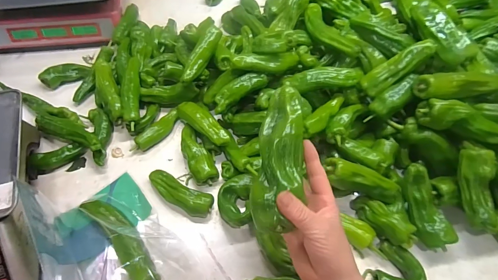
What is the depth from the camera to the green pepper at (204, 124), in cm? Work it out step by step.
Edges: (179, 104), (230, 142)
True size across the line of sight ≈ 11.9 cm
Size in the image = √((230 − 179)² + (142 − 104)²) = 64 px
Focal length ≈ 300 px
Depth = focal length × true size ÷ size in the image = 300 × 11.9 ÷ 64 = 55.8 cm
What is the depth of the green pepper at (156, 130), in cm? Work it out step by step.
Edges: (134, 149), (178, 116)
True size across the line of sight ≈ 11.1 cm
Size in the image = √((178 − 134)² + (149 − 116)²) = 55 px
Depth = focal length × true size ÷ size in the image = 300 × 11.1 ÷ 55 = 60.5 cm
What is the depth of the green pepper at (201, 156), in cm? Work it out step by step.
Edges: (186, 124), (208, 184)
True size across the line of sight ≈ 11.9 cm
Size in the image = √((208 − 186)² + (184 − 124)²) = 64 px
Depth = focal length × true size ÷ size in the image = 300 × 11.9 ÷ 64 = 55.8 cm
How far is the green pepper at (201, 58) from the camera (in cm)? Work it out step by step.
Edges: (216, 26), (184, 83)
True size across the line of sight ≈ 12.7 cm
Size in the image = √((216 − 184)² + (83 − 26)²) = 65 px
Depth = focal length × true size ÷ size in the image = 300 × 12.7 ÷ 65 = 58.6 cm
